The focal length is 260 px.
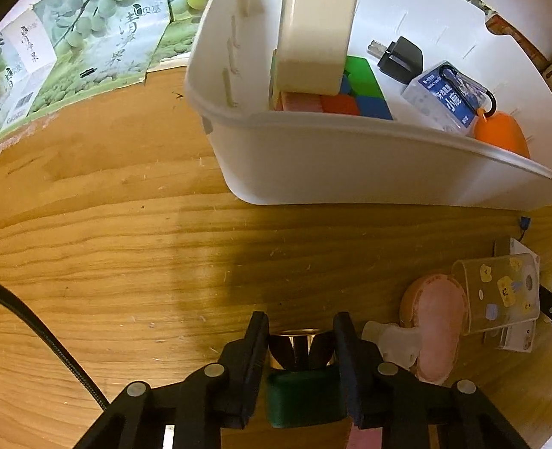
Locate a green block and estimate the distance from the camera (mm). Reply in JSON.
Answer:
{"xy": [304, 399], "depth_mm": 86}

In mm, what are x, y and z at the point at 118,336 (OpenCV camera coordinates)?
(-93, 61, 122)

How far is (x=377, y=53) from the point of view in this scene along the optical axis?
195 millimetres

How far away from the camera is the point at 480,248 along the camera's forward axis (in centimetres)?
16.1

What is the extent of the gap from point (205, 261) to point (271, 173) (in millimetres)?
64

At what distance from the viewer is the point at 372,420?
0.178ft

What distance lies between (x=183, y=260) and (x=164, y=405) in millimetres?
87

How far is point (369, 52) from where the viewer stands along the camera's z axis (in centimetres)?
20.3

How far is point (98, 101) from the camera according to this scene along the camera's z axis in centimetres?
16.9

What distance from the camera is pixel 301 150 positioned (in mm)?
86

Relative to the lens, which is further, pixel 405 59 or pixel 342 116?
pixel 405 59

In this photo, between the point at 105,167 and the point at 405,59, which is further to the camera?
the point at 405,59

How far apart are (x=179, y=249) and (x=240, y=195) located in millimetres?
46

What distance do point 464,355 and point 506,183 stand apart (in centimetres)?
12.3

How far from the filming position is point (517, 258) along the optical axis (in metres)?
0.116

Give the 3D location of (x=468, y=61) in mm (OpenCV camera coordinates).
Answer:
(245, -229, 230)

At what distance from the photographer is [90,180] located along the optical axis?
0.486 feet
